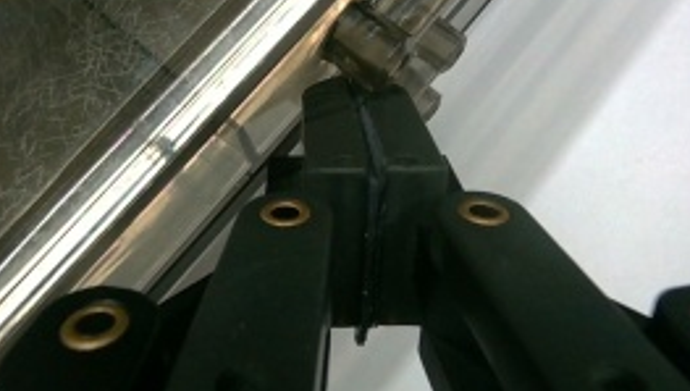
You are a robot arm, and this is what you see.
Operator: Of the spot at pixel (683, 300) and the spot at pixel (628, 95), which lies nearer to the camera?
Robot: the spot at pixel (683, 300)
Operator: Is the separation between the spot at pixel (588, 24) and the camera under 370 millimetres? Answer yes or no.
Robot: yes
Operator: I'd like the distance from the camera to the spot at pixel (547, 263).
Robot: 70 millimetres
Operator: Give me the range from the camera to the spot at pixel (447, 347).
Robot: 83 millimetres
